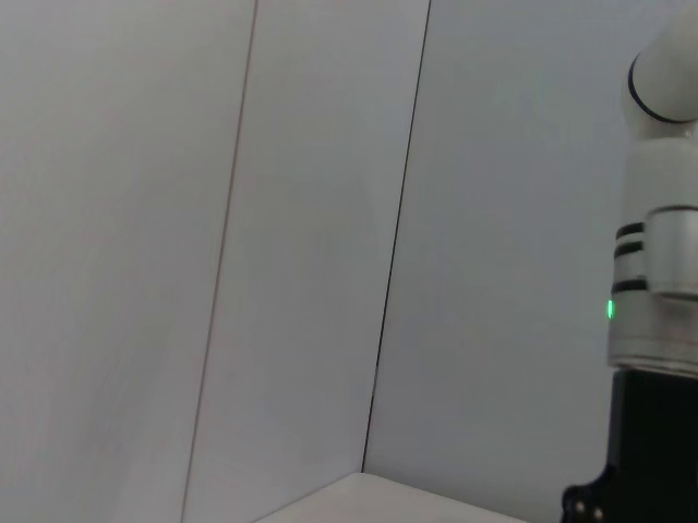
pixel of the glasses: No glasses in view.
pixel of the pale wall: (165, 218)
